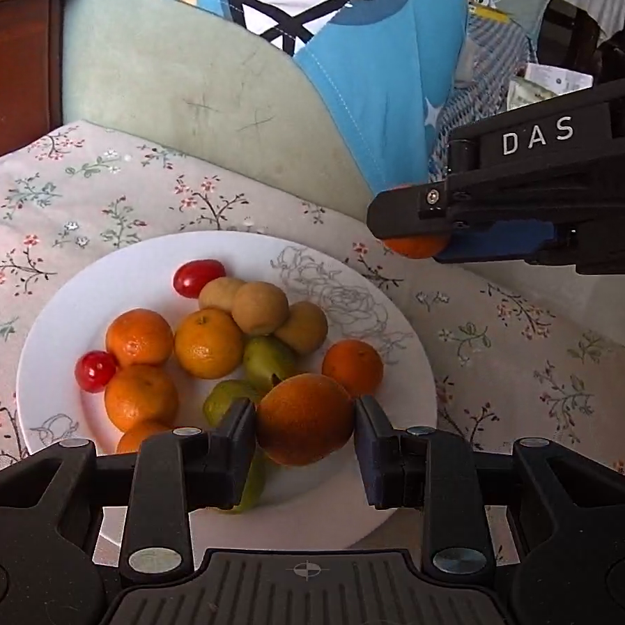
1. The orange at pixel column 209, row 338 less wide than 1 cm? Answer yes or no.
no
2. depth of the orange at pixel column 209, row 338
23.7 cm
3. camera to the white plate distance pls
20.1 cm
